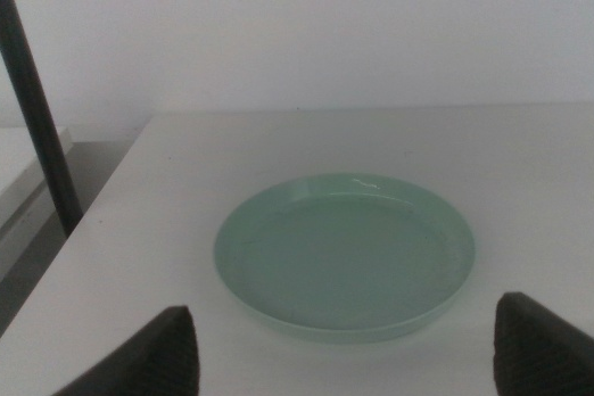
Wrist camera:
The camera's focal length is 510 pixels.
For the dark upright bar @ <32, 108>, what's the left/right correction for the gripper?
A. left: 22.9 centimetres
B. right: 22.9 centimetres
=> A. left: 22.9 centimetres
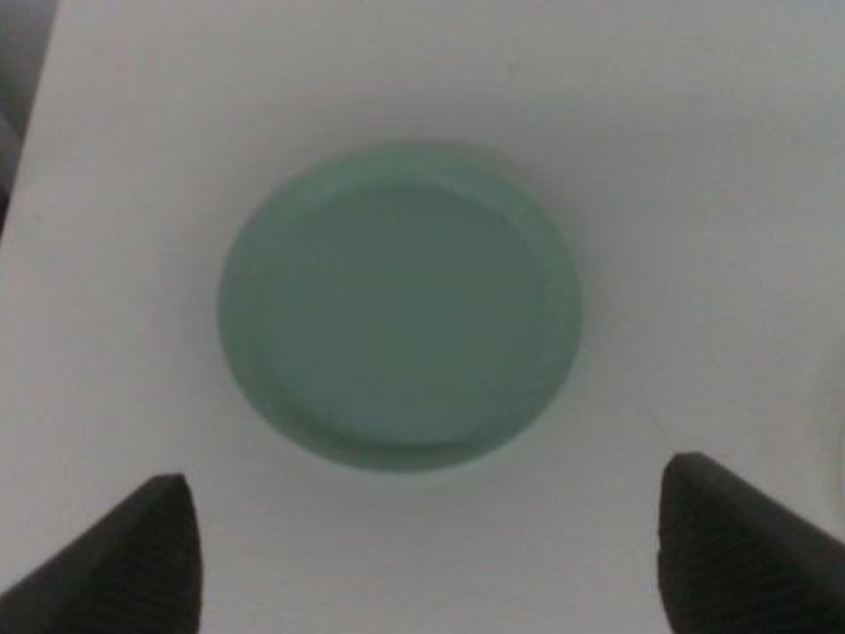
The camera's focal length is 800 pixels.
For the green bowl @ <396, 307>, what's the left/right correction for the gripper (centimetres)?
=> Left: 1.0 centimetres
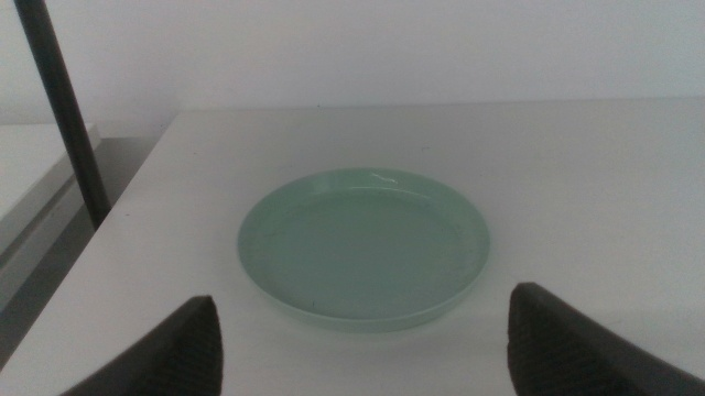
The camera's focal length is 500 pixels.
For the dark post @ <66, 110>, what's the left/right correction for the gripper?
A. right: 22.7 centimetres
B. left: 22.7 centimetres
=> B. left: 22.7 centimetres
